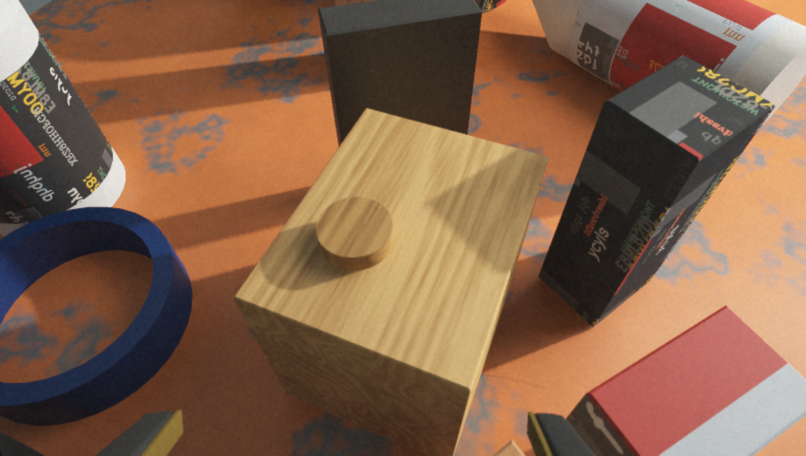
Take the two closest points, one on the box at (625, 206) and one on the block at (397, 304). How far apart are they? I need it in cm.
1.2
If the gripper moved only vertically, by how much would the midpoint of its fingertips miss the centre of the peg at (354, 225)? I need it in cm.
6.0
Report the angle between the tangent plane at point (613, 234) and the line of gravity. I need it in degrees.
0
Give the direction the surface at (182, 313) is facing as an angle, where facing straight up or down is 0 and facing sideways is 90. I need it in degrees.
90
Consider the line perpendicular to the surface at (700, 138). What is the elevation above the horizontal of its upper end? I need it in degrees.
90
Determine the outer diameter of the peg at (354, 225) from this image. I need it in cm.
2.3
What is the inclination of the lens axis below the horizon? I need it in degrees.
53
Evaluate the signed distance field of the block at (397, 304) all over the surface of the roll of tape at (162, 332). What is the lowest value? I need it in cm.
5.5
